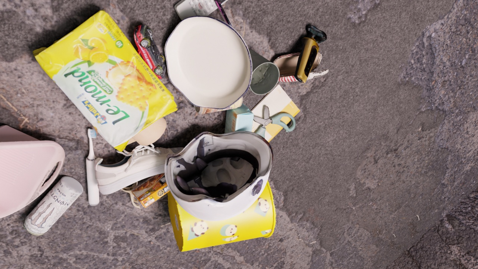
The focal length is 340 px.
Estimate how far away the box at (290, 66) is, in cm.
93.3
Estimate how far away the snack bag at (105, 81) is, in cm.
67.1
